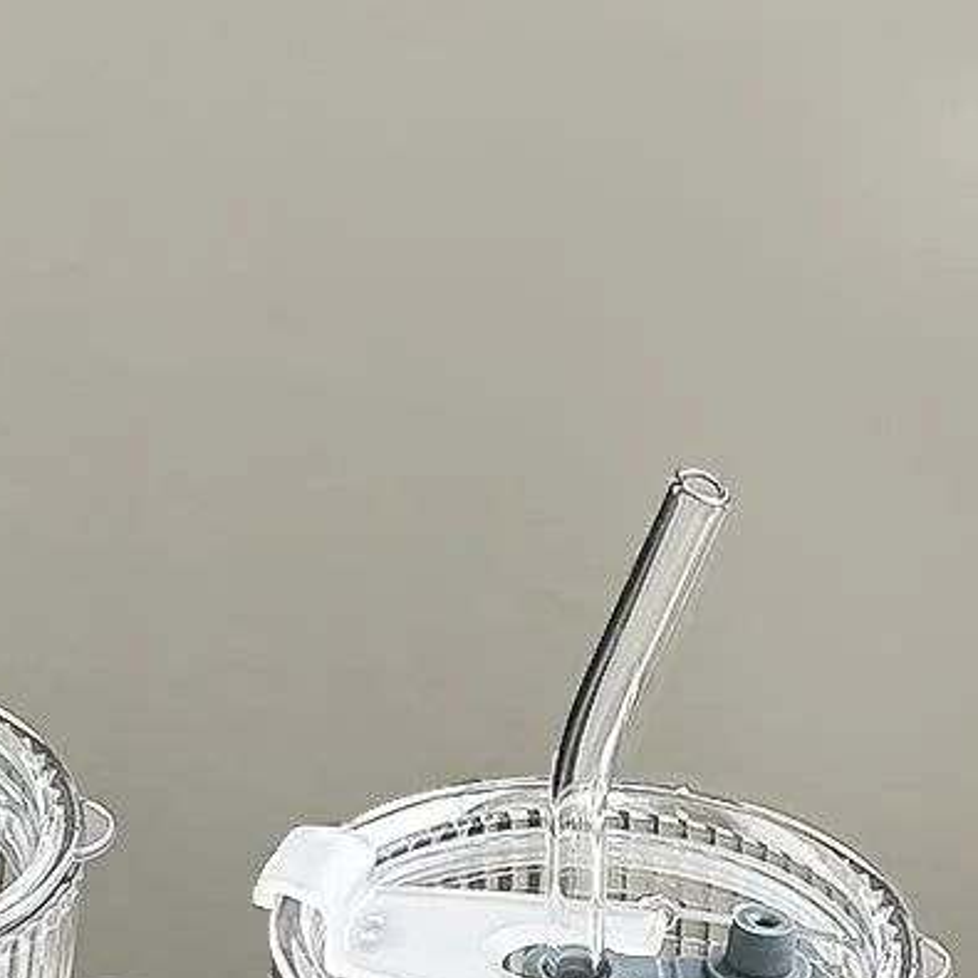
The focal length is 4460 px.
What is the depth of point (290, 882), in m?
0.610
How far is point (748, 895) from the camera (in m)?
0.642
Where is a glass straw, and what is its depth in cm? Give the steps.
Pixel: (612, 711)
Endpoints: (553, 974), (687, 469)
Span in pixels = √((687 − 553)² + (974 − 469)²) = 522 px
Real span ≈ 7.3 cm
Distance = focal length × real span ÷ span in pixels = 4460 × 7.3 ÷ 522 = 62.4 cm
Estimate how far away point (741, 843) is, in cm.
64.4
